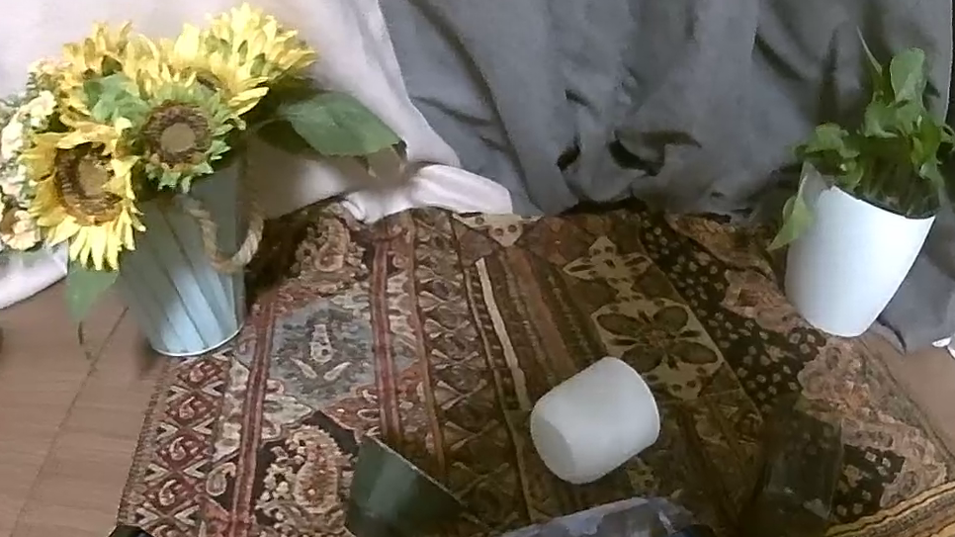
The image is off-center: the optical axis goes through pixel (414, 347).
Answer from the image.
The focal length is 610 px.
(1) Using the camera axes x right, y down, z forward, what are the x, y, z coordinates of the white cup in inches?
Solution: (4.5, 1.5, 14.1)
